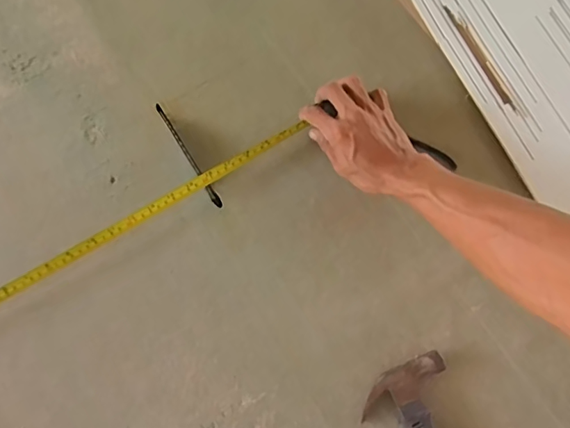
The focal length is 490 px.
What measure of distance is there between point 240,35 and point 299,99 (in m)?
0.115

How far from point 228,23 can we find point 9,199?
0.344 meters

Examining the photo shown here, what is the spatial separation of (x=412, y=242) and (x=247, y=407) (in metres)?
0.257

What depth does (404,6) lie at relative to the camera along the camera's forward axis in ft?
2.095

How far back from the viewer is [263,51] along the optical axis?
0.620 metres

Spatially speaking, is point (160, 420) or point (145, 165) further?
point (145, 165)

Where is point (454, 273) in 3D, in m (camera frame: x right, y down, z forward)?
(0.189, 0.066, 0.545)

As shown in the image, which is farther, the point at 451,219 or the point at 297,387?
the point at 297,387

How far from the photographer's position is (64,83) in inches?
24.25

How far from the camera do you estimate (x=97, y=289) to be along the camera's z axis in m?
0.550

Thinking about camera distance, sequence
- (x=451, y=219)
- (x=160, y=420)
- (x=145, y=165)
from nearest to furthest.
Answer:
(x=451, y=219), (x=160, y=420), (x=145, y=165)

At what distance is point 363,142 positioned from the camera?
502 mm

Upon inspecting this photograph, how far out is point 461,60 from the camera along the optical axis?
61.5 centimetres

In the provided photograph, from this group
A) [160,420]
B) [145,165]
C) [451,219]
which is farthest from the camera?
[145,165]

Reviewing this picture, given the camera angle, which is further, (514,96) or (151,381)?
(514,96)

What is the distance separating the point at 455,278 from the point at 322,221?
16.1 centimetres

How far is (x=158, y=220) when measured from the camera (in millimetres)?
564

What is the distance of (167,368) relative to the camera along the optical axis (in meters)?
0.527

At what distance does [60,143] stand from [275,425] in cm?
41.5

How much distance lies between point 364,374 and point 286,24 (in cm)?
43.8

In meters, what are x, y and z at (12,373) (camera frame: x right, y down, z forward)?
(-0.291, 0.170, 0.519)

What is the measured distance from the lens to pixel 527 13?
2.050 ft

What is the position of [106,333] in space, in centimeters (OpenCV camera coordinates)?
(-19.8, 13.2, 53.8)
